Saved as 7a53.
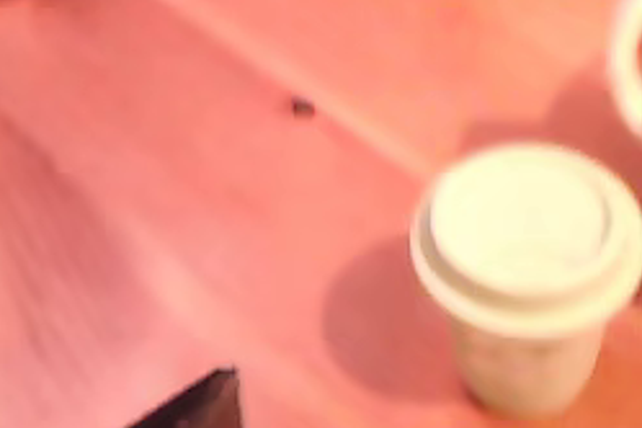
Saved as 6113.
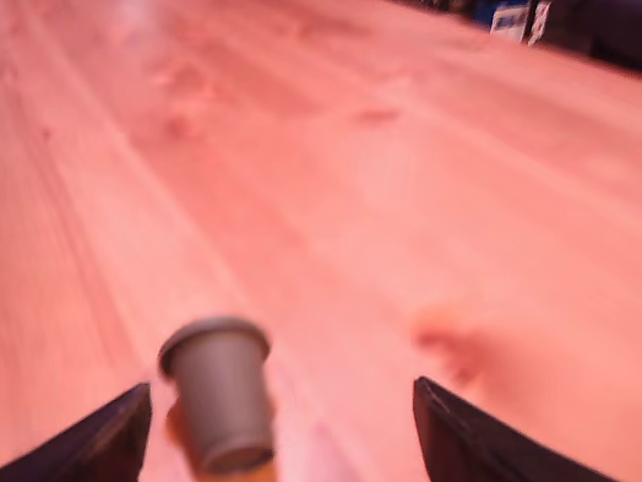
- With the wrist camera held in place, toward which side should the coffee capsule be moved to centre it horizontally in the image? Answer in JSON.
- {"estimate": "right"}
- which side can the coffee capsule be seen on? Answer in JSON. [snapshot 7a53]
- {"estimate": "right"}
